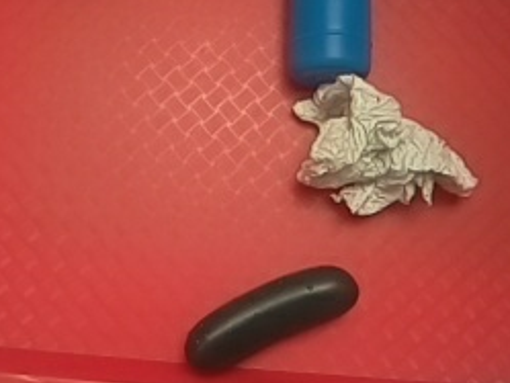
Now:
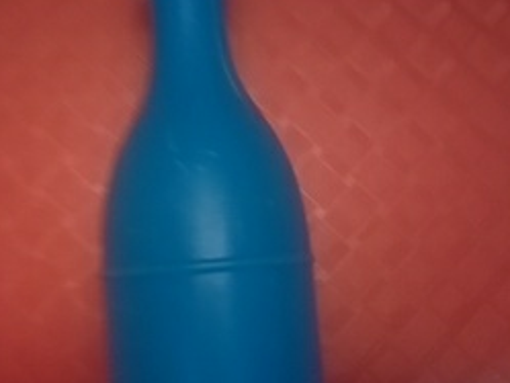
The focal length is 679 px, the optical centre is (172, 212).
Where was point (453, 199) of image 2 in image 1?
out of view
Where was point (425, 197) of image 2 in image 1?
out of view
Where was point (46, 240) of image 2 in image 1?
out of view
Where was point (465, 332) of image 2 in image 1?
[412, 12]
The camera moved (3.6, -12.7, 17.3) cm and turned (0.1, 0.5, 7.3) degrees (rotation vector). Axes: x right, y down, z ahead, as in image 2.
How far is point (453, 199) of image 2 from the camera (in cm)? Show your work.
In image 1: out of view, so can't triangulate
Estimated depth ≈ 13.4 cm
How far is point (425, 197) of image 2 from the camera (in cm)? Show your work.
In image 1: out of view, so can't triangulate
Estimated depth ≈ 13.5 cm
